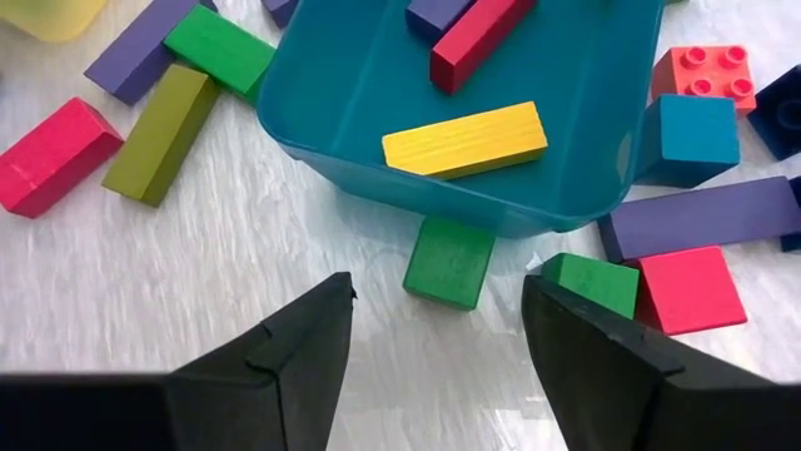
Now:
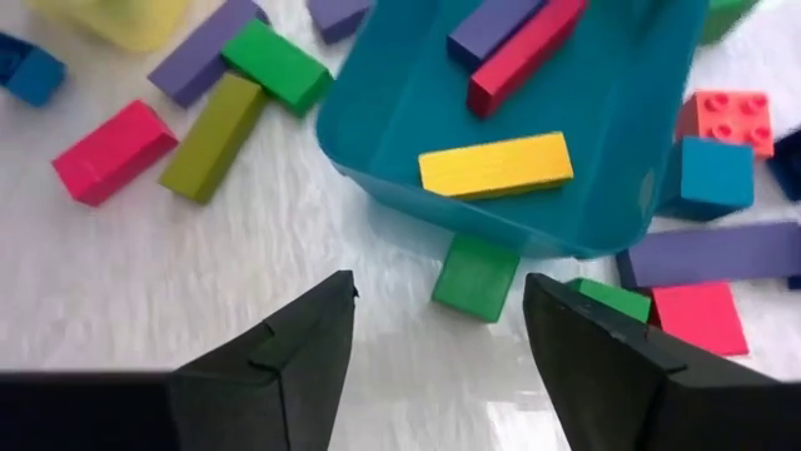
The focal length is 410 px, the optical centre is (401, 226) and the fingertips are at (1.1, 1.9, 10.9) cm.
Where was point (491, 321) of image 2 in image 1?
[470, 309]
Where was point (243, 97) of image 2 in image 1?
[190, 89]
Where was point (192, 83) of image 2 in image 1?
[133, 77]
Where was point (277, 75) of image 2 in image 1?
[226, 64]
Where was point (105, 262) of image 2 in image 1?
[48, 276]
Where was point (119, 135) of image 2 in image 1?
[56, 138]
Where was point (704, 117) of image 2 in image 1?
[680, 73]
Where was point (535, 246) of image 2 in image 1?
[511, 223]
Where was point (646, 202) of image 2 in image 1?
[624, 166]
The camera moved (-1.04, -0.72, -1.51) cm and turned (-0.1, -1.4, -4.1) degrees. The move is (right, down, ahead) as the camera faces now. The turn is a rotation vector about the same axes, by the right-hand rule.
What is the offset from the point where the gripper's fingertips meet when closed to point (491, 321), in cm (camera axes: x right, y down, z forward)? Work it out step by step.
Match in image 1: (470, 309)
Lens distortion: small
Without the rotation = (470, 309) rotated by (0.1, 1.4, 4.1) degrees = (474, 314)
Shift in x = 474 - 491 = -17 px
Pixels from centre = 474 - 401 = 73 px
Depth = (focal length · move right - pixels from centre · move ahead) / shift = (410 · (-1.04) - 73 · (-1.51)) / (-17) = (-426.4 - (-110.23)) / (-17) = -316.17 / (-17) = 18.6 cm
Right of the camera = (x - centre x) · depth / focal length = (491 - 401) · 18.6 / 410 = 4.1 cm
Down from the camera = (y - centre y) · depth / focal length = (321 - 226) · 18.6 / 410 = 4.3 cm
From the fingertips = (right, down, depth) - fingertips = (4.1, 4.3, 18.6) - (1.1, 1.9, 10.9) = (3.0, 2.4, 7.7) cm
Would closing now pinch that exact spot? no
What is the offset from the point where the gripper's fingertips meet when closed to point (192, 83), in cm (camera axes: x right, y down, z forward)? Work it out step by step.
Match in image 1: (133, 77)
Lens distortion: small
Without the rotation = (133, 77) rotated by (0.1, 1.4, 4.1) degrees = (158, 60)
Shift in x = 158 - 192 = -34 px
Pixels from centre = 158 - 401 = -243 px
Depth = (focal length · move right - pixels from centre · move ahead) / shift = (410 · (-1.04) - (-243) · (-1.51)) / (-34) = (-426.4 - 366.93) / (-34) = -793.33 / (-34) = 23.3 cm
Right of the camera = (x - centre x) · depth / focal length = (192 - 401) · 23.3 / 410 = -11.9 cm
Down from the camera = (y - centre y) · depth / focal length = (83 - 226) · 23.3 / 410 = -8.1 cm
From the fingertips = (right, down, depth) - fingertips = (-11.9, -8.1, 23.3) - (1.1, 1.9, 10.9) = (-13.0, -10.0, 12.4) cm
Would closing now pinch that exact spot? no
